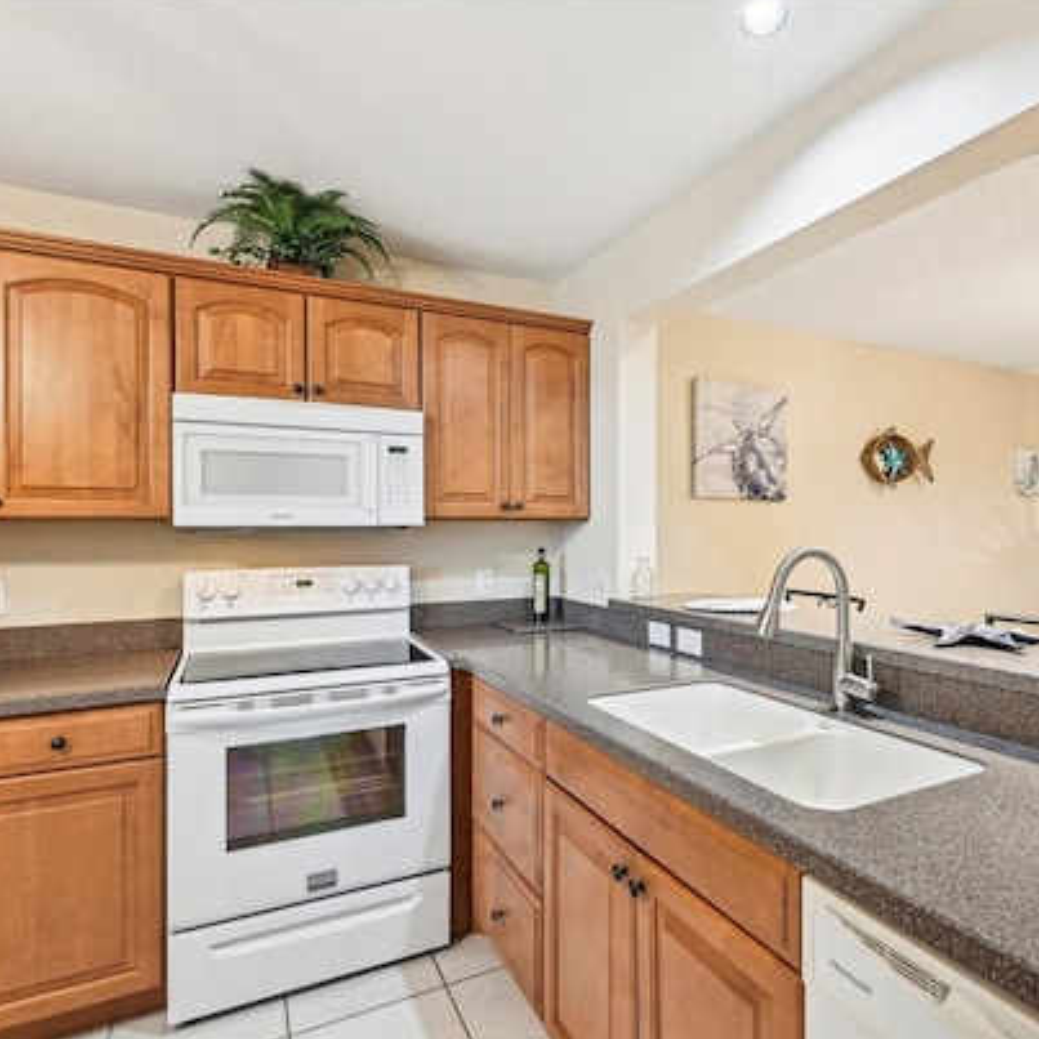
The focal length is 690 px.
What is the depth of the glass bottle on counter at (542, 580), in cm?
290.8
